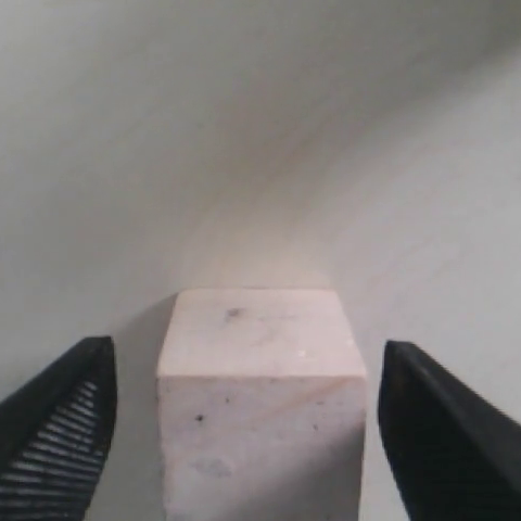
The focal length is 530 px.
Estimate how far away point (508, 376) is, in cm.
14.5
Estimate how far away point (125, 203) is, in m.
0.13
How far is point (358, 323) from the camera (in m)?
0.14
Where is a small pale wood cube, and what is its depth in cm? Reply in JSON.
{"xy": [263, 369], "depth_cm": 10.2}
